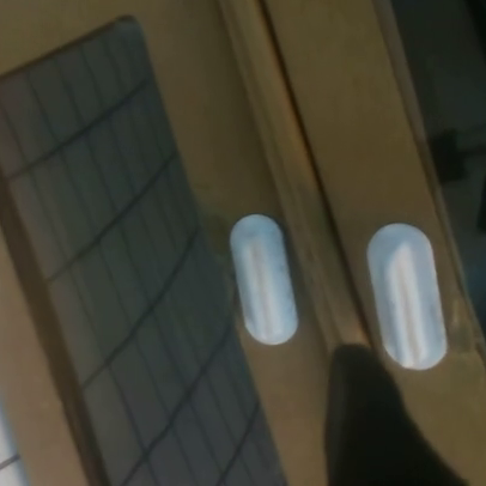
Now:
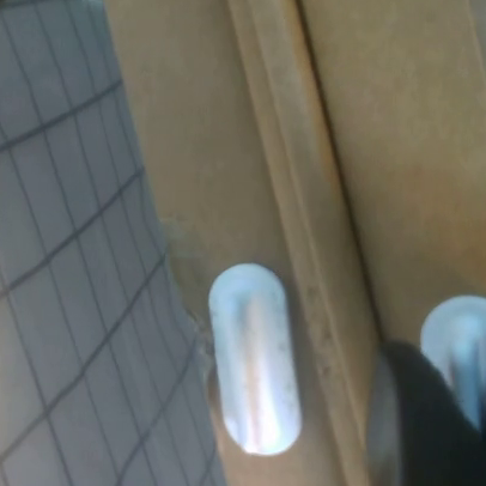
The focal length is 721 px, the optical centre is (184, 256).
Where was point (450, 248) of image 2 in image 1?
[384, 190]
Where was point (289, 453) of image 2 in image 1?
[290, 342]
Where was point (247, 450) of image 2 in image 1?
[261, 342]
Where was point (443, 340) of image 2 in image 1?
[382, 249]
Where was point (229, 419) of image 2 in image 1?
[248, 322]
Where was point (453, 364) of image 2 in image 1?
[388, 264]
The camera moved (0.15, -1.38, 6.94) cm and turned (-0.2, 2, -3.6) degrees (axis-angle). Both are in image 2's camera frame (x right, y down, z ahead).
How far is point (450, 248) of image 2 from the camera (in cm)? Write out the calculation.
Match in image 1: (384, 190)
Lens distortion: small
Without the rotation = (384, 190) rotated by (0.2, -2, 3.6) degrees = (361, 200)
Disparity in x = 361 - 450 = -89 px
Pixels from centre = 361 - 184 = 177 px
Depth = (focal length × move right - pixels from centre × move ahead) / disparity = (721 × 0.15 - 177 × 6.94) / (-89) = (108.15 - 1228.38) / (-89) = -1120.23 / (-89) = 12.6 cm
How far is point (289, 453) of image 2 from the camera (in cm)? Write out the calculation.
Match in image 1: (290, 342)
Lens distortion: small
Without the rotation = (290, 342) rotated by (0.2, -2, 3.6) degrees = (259, 345)
Disparity in y = 345 - 453 = -108 px
Pixels from centre = 345 - 256 = 89 px
Depth = (focal length × move down - pixels from centre × move ahead) / disparity = (721 × (-1.38) - 89 × 6.94) / (-108) = (-994.98 - 617.66) / (-108) = -1612.64 / (-108) = 14.9 cm
